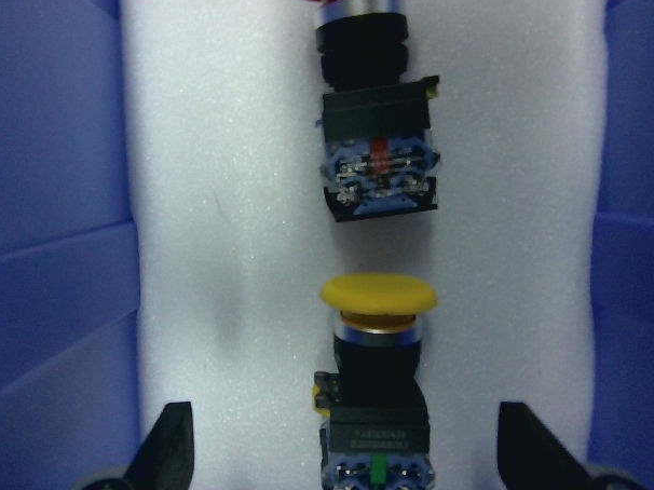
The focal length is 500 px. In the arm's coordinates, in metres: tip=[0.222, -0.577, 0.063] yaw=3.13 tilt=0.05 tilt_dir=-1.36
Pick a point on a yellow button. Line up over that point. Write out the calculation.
Yellow button: pixel (379, 376)
Spot straight below the gripper: (350, 410)
Error right in the image: about 0.010 m
Error up in the image: about 0.010 m
Image right, in the arm's axes = (cos(yaw), sin(yaw)) = (cos(3.13), sin(3.13)) = (-1.000, 0.012)
Image up, in the arm's axes = (-sin(yaw), cos(yaw)) = (-0.012, -1.000)
Move = error right * image right + error up * image up = 0.010 * (-1.000, 0.012) + 0.010 * (-0.012, -1.000) = (-0.010, -0.010) m
New position = tip + move = (0.222, -0.577) + (-0.010, -0.010) = (0.212, -0.587) m
Distance to move = sqrt((-0.010)^2 + (-0.010)^2) = 0.014 m
Already lined up (within 0.02 m)? 0.014 < 0.02, so yes
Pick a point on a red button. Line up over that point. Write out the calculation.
Red button: pixel (375, 124)
Spot straight below the gripper: (350, 410)
Error right in the image: about 0.009 m
Error up in the image: about 0.090 m
Image right, in the arm's axes = (cos(yaw), sin(yaw)) = (cos(3.13), sin(3.13)) = (-1.000, 0.012)
Image up, in the arm's axes = (-sin(yaw), cos(yaw)) = (-0.012, -1.000)
Move = error right * image right + error up * image up = 0.009 * (-1.000, 0.012) + 0.090 * (-0.012, -1.000) = (-0.010, -0.090) m
New position = tip + move = (0.222, -0.577) + (-0.010, -0.090) = (0.212, -0.667) m
Distance to move = sqrt((-0.010)^2 + (-0.090)^2) = 0.091 m
Already lined up (within 0.02 m)? 0.091 >= 0.02, so no
